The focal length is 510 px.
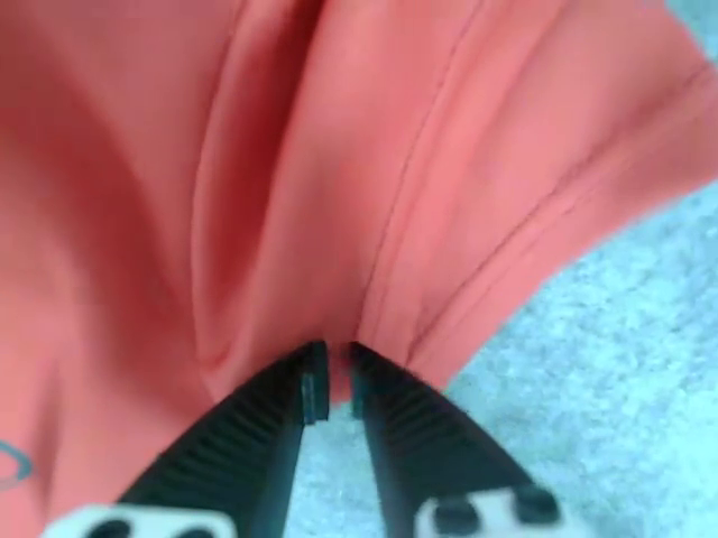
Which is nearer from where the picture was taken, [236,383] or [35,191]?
[35,191]

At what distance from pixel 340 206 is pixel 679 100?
0.074m

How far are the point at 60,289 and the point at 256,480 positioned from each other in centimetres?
7.1

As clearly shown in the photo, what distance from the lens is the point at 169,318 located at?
0.132 metres

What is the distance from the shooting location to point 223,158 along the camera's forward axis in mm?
112

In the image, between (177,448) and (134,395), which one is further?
(134,395)

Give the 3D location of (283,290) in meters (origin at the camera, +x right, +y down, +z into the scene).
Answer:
(-0.018, 0.005, 0.124)

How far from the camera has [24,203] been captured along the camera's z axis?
4.38 inches

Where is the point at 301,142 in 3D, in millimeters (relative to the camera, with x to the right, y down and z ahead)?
(-12, -27, 108)

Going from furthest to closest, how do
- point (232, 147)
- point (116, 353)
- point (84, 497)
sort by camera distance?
point (84, 497) → point (116, 353) → point (232, 147)

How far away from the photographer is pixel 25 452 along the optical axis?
14.1 centimetres

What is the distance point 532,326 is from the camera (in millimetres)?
136

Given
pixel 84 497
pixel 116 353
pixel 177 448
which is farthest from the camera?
pixel 84 497

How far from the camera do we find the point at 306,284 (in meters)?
0.125

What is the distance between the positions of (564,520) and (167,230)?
0.100 meters

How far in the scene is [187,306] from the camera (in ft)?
0.431

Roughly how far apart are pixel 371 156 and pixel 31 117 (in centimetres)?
7.1

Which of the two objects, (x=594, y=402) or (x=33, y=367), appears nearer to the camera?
(x=33, y=367)

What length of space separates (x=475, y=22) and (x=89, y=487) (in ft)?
0.527

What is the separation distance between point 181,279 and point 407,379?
0.061 m

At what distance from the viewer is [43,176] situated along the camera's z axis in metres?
0.110

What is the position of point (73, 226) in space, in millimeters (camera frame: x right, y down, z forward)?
(-64, -10, 115)

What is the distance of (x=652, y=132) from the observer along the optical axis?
10.7cm
